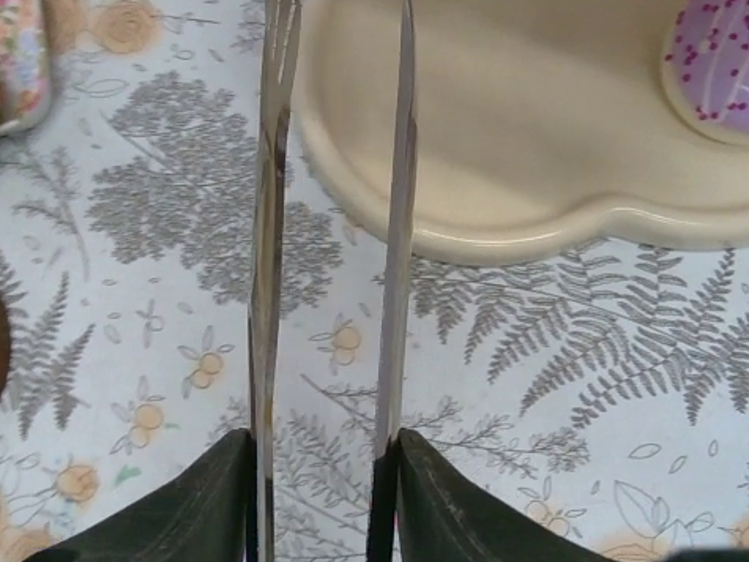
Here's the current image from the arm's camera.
To get the floral tray at 0,11 out of the picture by the longest sideways route, do I slide it right or left? Right
If you guide a person sharing the camera's view toward the floral tray at 0,11 by clock directions, with 12 straight ahead, is it closer to 9 o'clock or 3 o'clock? 9 o'clock
